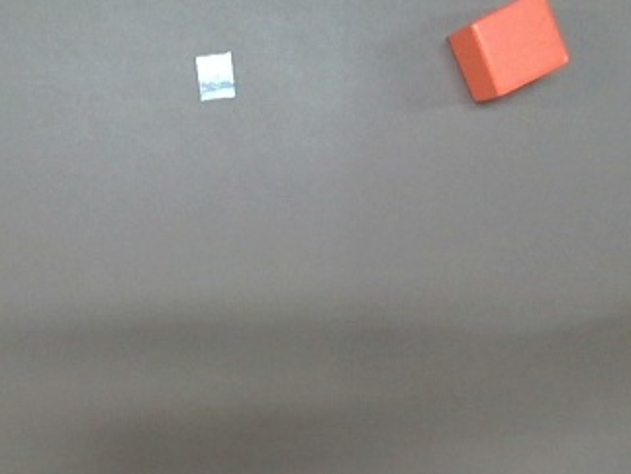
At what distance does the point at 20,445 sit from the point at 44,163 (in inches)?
8.28

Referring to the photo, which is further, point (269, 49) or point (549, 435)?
point (549, 435)

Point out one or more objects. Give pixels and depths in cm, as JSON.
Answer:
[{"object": "small white tag", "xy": [218, 77], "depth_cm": 53.1}]

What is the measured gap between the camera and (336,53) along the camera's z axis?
1.775ft

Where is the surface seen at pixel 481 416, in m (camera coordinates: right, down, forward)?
(0.124, 0.136, 0.581)

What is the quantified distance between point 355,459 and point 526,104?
11.16 inches

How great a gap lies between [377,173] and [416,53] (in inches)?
3.31

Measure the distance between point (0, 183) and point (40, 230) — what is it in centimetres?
4.2

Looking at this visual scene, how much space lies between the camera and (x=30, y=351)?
531 mm

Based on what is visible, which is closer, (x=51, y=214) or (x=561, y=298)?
(x=51, y=214)

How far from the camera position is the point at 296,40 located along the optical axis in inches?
21.12

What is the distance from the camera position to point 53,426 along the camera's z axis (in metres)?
0.54

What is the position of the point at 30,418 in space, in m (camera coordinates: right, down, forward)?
(-0.212, 0.134, 0.535)

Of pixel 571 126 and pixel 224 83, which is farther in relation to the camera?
pixel 571 126

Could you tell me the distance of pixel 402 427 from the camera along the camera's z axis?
0.57 m

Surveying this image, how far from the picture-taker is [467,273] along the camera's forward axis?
56.9cm

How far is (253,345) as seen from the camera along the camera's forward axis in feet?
1.81

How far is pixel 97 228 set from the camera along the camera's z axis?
52.9cm
